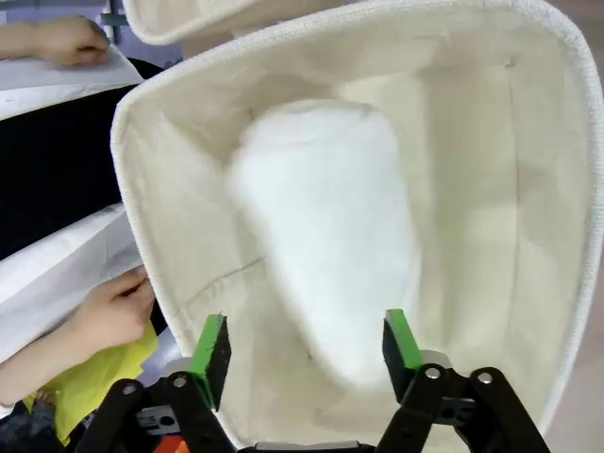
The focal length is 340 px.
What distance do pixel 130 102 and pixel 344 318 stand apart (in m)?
0.186

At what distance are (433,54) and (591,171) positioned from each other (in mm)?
116

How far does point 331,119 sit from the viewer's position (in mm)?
176

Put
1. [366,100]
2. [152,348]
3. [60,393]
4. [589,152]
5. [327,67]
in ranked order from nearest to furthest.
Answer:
1. [589,152]
2. [327,67]
3. [366,100]
4. [60,393]
5. [152,348]

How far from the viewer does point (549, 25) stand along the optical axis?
7.1cm

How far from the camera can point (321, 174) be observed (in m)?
0.188

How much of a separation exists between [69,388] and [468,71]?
1.618m

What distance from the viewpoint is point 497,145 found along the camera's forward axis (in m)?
0.201

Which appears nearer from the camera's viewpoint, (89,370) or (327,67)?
(327,67)

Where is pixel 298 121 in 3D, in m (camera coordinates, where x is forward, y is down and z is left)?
(0.179, -0.060, 0.001)

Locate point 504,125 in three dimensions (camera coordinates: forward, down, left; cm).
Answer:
(19.4, -7.1, -13.6)

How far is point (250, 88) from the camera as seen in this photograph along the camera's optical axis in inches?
7.21

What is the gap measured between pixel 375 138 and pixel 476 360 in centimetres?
22.4

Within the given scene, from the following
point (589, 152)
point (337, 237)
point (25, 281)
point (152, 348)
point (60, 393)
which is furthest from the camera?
point (152, 348)

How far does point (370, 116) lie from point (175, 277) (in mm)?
150

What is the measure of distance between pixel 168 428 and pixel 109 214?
331 mm

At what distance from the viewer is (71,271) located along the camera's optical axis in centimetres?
31.9

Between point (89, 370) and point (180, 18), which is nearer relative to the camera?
point (180, 18)

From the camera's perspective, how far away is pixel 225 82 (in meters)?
0.159

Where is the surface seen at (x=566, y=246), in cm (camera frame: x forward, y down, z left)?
(13.2, 0.7, -13.0)

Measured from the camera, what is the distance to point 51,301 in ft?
1.013

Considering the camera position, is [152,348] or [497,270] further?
[152,348]

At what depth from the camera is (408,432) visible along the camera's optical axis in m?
0.074
